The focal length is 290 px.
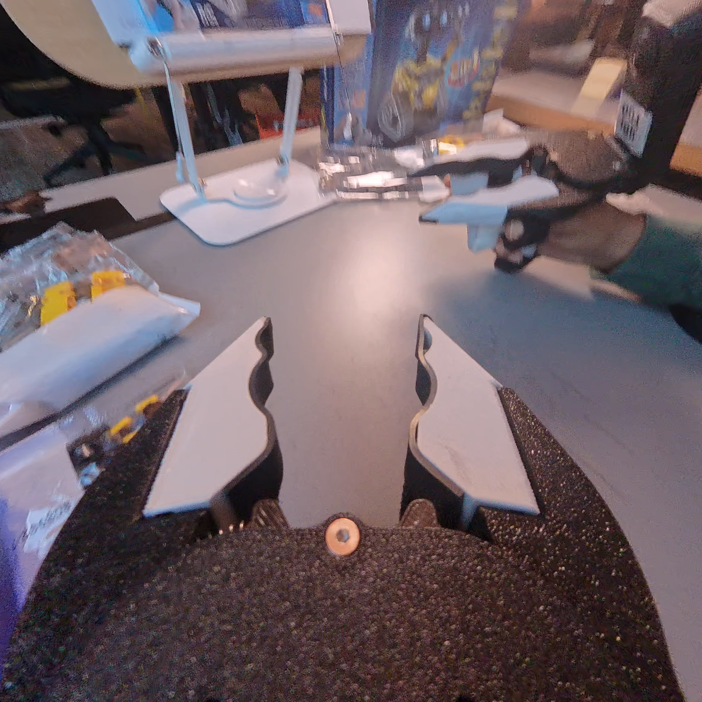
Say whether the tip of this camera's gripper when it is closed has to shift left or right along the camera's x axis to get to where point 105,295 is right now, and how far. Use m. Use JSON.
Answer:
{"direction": "left", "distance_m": 0.203}

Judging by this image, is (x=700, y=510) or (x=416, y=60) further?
(x=416, y=60)

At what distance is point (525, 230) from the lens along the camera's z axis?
0.24 m

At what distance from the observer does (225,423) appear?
79mm

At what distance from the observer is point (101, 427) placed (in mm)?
201

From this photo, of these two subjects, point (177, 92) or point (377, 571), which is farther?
point (177, 92)

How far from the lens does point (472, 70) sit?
1.677 ft

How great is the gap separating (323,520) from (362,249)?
289mm

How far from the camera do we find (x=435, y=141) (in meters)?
0.49

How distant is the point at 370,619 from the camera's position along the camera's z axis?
0.141ft

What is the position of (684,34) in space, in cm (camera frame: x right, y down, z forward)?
(18.3, -17.3, 16.2)

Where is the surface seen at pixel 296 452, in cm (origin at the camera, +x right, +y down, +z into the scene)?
(-3.8, 7.1, 20.6)

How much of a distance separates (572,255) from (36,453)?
0.45 meters

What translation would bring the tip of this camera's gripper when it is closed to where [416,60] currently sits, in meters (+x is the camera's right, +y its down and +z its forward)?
(0.105, -0.449, 0.317)

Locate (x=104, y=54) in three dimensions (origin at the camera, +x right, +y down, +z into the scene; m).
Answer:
(-0.191, -0.230, 0.228)

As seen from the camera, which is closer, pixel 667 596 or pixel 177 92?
pixel 667 596

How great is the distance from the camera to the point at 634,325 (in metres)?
0.29

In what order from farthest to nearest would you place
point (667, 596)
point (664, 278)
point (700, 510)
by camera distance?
1. point (664, 278)
2. point (700, 510)
3. point (667, 596)

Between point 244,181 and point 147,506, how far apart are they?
0.47 m

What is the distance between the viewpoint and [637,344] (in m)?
0.28

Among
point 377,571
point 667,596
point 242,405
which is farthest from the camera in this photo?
point 667,596

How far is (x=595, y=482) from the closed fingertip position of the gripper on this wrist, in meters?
0.20

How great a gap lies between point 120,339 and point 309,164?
42.8cm

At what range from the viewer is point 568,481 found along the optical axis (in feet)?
0.22

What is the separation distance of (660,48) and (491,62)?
0.48 metres

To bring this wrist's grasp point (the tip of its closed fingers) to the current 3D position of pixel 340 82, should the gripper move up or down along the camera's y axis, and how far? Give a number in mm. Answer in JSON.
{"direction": "up", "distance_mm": 401}

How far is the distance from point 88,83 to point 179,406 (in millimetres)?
2424
